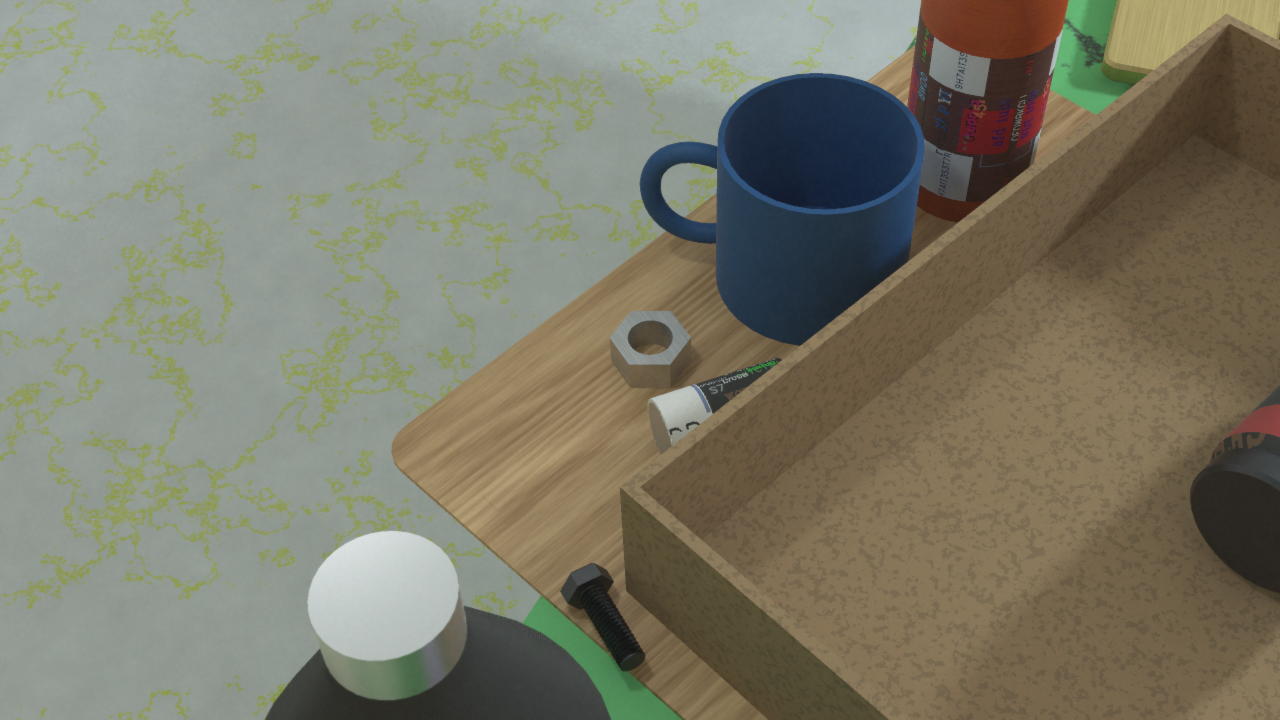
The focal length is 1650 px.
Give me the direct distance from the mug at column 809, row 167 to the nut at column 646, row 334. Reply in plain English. The estimated distance from the nut at column 646, row 334 to the mug at column 809, row 167 is 11.9 centimeters.
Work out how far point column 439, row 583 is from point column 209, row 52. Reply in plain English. Measured in 3D, the distance from point column 439, row 583 to point column 209, row 52 is 188.2 centimeters.
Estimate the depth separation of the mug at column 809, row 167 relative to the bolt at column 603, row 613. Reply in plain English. Taking the bolt at column 603, row 613 as the reference, the mug at column 809, row 167 is farther away by 13.8 centimeters.
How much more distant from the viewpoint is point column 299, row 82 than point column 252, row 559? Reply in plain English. The difference in camera distance, point column 299, row 82 minus point column 252, row 559, is 44.8 centimeters.
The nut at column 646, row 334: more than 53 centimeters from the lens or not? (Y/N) Y
